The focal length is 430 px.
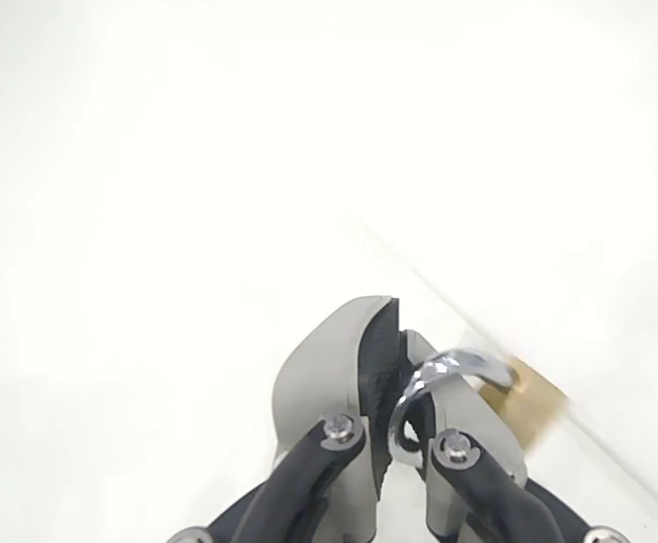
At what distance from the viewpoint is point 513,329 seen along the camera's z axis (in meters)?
0.160

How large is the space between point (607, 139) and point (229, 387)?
18.8cm

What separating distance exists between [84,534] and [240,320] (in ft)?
0.347

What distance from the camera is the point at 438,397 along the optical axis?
106 millimetres

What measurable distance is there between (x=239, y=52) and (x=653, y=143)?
0.614ft

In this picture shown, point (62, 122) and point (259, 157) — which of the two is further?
point (62, 122)

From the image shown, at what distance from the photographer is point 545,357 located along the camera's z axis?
0.154 m

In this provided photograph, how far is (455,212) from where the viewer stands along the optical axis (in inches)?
6.99

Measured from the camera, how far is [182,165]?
20.8 centimetres

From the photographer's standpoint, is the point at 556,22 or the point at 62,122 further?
the point at 62,122

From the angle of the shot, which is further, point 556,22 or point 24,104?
point 24,104

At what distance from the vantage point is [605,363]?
149mm

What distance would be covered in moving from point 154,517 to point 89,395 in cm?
5.7

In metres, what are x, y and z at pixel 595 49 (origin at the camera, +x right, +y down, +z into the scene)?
(0.117, -0.100, 0.186)

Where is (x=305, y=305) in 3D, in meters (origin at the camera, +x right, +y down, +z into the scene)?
(-0.009, 0.014, 0.179)

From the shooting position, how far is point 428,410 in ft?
0.347

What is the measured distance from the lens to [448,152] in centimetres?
18.5
